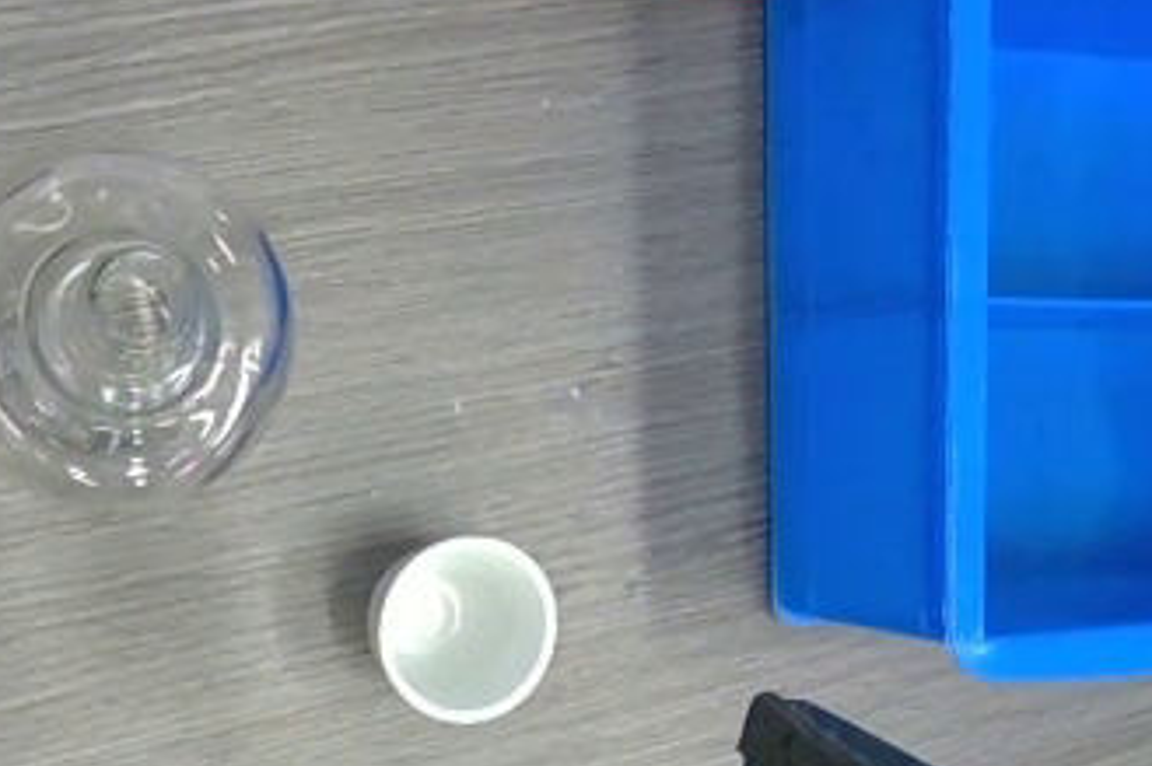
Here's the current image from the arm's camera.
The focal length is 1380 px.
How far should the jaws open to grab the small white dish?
1.8 inches
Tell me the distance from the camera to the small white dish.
13.6 inches
